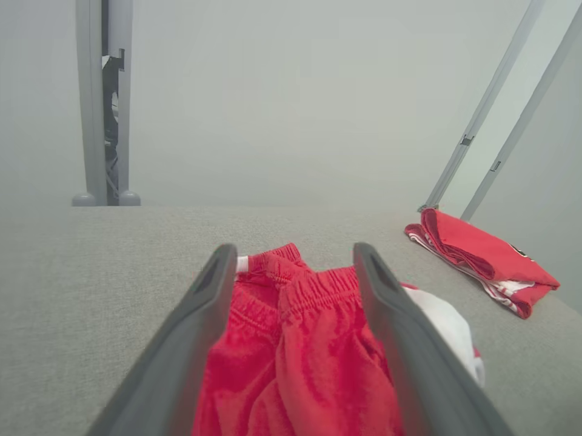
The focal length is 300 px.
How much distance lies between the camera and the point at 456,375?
5.6 centimetres

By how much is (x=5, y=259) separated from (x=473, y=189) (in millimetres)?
1142

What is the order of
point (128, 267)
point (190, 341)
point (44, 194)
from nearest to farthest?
point (190, 341) < point (128, 267) < point (44, 194)

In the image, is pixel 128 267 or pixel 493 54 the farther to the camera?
pixel 493 54

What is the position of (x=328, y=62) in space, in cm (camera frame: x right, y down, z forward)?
(8.5, -34.4, 66.4)

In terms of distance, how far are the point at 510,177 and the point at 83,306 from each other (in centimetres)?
105.4

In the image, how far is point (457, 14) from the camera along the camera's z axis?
74.1 cm

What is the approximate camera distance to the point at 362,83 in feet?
2.381

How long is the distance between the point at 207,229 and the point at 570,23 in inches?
41.60

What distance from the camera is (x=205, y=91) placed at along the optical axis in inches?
22.93

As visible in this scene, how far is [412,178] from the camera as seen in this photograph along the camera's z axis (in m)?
0.982

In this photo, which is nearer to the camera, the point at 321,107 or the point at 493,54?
the point at 321,107

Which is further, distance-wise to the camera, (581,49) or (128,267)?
(581,49)

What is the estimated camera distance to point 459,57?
81.6 cm

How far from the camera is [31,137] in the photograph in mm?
481

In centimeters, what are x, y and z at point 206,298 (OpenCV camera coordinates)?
(-2.3, 2.2, 7.9)

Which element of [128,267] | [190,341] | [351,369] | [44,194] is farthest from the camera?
[44,194]

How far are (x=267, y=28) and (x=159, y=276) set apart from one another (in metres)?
0.532

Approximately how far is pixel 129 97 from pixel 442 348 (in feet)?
2.020

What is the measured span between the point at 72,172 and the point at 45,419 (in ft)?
1.677

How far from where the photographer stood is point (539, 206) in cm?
78.6

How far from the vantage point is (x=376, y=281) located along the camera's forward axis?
83 mm

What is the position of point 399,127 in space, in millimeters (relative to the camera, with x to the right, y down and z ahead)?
(313, -259, 849)
